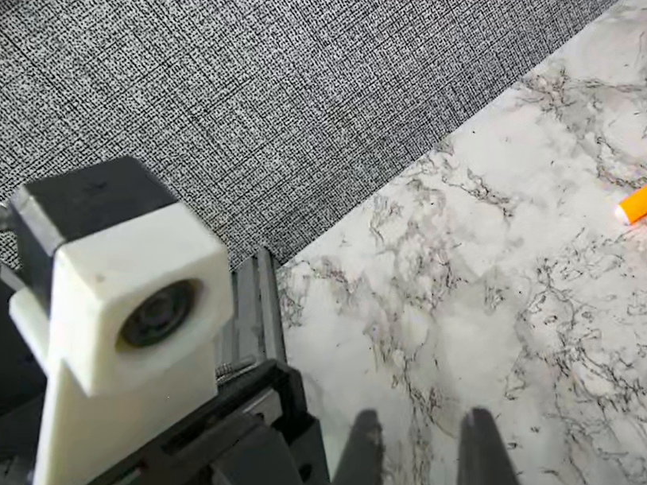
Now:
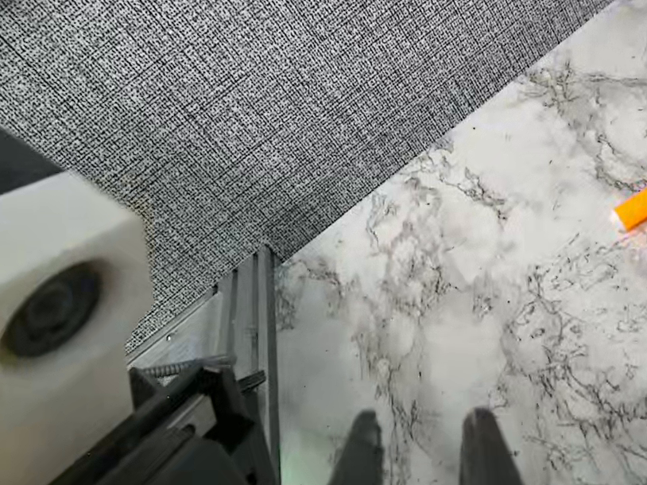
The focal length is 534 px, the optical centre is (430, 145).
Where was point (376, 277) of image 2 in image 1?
[384, 273]
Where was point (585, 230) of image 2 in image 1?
[590, 225]
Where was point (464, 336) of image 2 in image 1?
[478, 325]
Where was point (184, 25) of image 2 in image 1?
[191, 28]
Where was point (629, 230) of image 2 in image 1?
[633, 223]
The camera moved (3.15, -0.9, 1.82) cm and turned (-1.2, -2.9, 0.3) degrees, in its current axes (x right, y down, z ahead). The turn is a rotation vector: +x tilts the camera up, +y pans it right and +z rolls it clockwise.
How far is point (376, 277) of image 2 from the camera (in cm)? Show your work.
Match in image 1: (384, 273)
Lens distortion: small, but non-square pixels can throw off triangulation
Depth by eye ≈ 47.4 cm
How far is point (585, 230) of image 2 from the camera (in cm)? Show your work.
Match in image 1: (590, 225)
Lens distortion: small
Corrected for the turn = (590, 225) rotated by (1.2, 2.9, -0.3) degrees = (620, 214)
Parallax in x = 620 − 585 = 35 px
Pixels from centre = 620 − 430 = 190 px
Depth = (focal length × move right − pixels from centre × move ahead) / parallax = (534 × 3.15 − 190 × 1.82) / 35 = (1682.1 − 345.8) / 35 = 1336.3 / 35 = 38.2 cm
